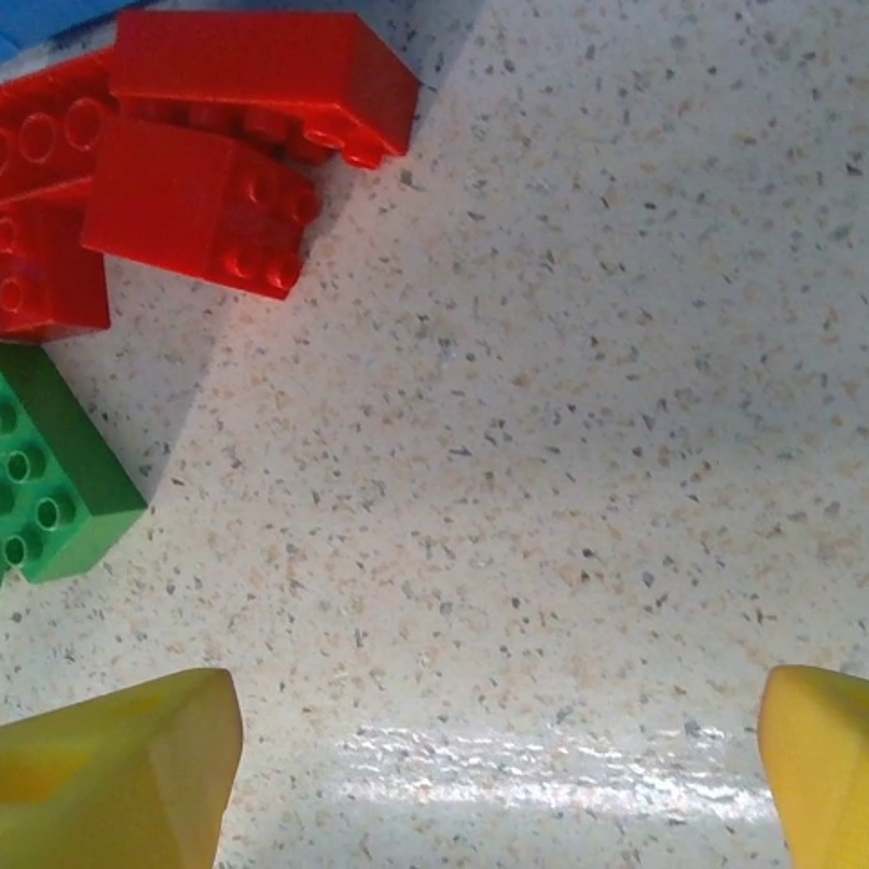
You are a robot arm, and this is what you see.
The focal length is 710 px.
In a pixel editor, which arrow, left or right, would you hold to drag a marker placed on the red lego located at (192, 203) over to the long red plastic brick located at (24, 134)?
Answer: left
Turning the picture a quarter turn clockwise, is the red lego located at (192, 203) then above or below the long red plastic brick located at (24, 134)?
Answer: below
